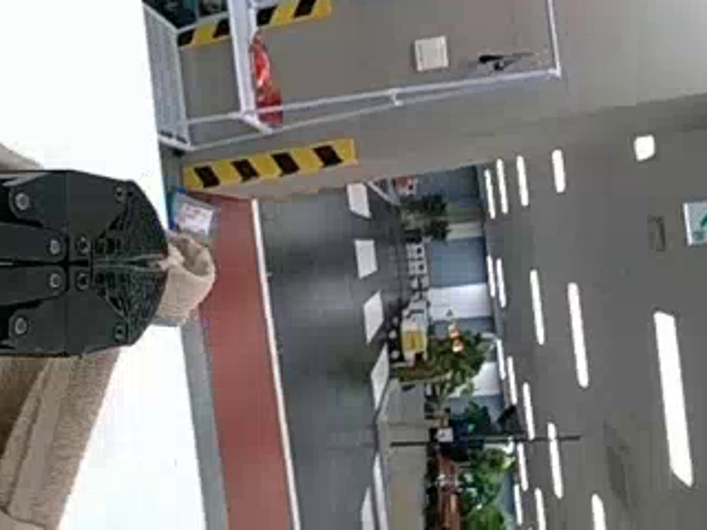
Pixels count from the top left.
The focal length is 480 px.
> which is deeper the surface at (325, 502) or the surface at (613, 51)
surface at (325, 502)
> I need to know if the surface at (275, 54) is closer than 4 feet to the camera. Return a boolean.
false
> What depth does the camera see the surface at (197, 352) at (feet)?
7.0
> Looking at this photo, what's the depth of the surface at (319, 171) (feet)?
7.1
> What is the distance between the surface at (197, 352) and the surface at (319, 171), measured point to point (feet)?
3.2
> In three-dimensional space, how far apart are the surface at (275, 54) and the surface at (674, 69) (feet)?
5.0
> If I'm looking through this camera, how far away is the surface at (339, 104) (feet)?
6.3
